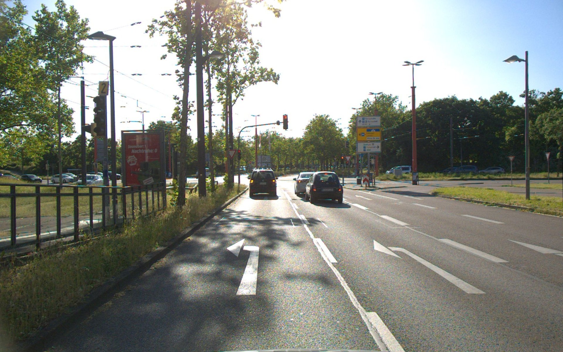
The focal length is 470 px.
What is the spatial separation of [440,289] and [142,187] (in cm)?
909

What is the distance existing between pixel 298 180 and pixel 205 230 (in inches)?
710

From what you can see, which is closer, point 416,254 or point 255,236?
point 416,254

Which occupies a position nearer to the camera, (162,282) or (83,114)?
(162,282)

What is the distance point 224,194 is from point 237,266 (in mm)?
19048

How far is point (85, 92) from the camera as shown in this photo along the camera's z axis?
37902 millimetres

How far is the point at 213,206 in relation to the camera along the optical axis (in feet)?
62.1

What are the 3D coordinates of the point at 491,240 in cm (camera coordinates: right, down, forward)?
(476, 149, 1095)

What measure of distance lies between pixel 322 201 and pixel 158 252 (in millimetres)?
17032

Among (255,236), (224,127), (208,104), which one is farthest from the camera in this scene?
(224,127)

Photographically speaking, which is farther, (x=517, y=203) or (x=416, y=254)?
(x=517, y=203)

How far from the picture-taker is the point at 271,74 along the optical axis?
33.0 m

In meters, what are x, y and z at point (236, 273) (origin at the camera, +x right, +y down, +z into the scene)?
(-0.77, 1.48, 7.33)

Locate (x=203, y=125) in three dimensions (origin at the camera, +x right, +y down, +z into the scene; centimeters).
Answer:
(-351, -192, 2008)

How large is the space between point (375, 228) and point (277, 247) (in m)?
4.32

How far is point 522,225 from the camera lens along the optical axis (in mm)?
13902

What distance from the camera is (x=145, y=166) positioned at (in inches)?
628

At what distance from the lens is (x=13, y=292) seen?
4743mm

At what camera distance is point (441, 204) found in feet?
75.1

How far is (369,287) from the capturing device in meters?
6.47

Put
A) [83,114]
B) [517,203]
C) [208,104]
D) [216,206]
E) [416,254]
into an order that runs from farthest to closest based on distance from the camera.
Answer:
[83,114], [208,104], [517,203], [216,206], [416,254]

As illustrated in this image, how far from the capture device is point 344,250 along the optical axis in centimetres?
959

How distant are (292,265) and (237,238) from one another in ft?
11.1
